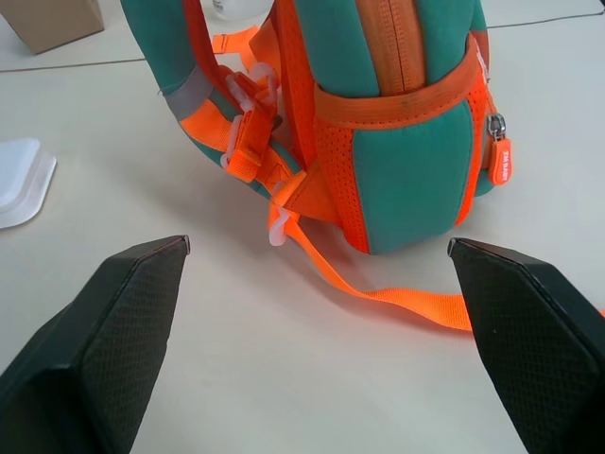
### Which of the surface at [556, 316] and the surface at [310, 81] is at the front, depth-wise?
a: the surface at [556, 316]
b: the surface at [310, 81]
a

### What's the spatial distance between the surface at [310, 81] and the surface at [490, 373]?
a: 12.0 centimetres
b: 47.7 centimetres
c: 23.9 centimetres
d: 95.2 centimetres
a

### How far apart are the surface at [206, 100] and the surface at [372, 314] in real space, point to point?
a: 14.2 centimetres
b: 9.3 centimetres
a

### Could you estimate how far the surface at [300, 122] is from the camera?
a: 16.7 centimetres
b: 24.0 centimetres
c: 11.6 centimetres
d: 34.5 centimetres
a

